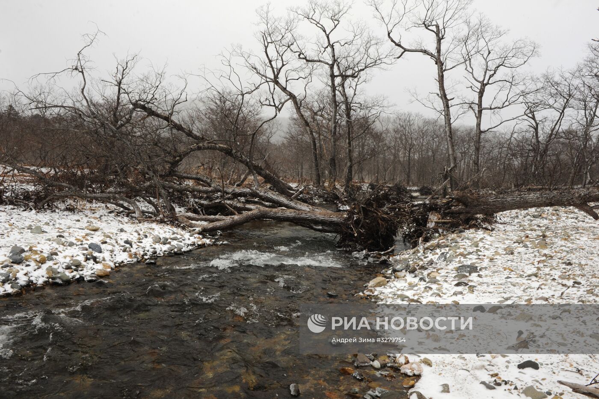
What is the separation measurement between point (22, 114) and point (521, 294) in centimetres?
1923

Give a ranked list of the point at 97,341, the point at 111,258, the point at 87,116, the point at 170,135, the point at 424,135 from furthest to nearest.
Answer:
1. the point at 424,135
2. the point at 170,135
3. the point at 87,116
4. the point at 111,258
5. the point at 97,341

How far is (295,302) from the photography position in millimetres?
5023

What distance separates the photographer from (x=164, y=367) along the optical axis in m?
3.25

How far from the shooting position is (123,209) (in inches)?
378

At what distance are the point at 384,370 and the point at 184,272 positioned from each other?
4297 millimetres

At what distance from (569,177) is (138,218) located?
75.1 feet

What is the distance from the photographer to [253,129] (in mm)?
24562

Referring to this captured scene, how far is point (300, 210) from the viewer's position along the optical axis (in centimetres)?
1008

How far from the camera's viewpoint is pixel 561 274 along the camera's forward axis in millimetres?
4434

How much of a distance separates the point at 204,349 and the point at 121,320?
4.58ft

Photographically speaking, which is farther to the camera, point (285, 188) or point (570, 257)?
point (285, 188)

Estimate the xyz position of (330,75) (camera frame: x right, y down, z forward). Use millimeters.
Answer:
(1975, -7859, 19922)

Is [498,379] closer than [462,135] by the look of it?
Yes

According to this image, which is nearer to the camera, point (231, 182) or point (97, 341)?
point (97, 341)

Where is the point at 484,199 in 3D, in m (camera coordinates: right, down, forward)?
(4.36, 0.01, 7.36)

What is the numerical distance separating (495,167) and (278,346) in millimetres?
24034

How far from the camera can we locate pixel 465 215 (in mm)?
7715

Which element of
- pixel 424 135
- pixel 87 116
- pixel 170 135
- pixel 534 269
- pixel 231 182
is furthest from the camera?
pixel 424 135

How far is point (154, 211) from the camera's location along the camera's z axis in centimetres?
983

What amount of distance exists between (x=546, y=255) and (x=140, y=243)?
8006 mm

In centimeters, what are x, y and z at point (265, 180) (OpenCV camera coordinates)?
(-149, -84, 1373)

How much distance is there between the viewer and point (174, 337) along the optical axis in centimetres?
384
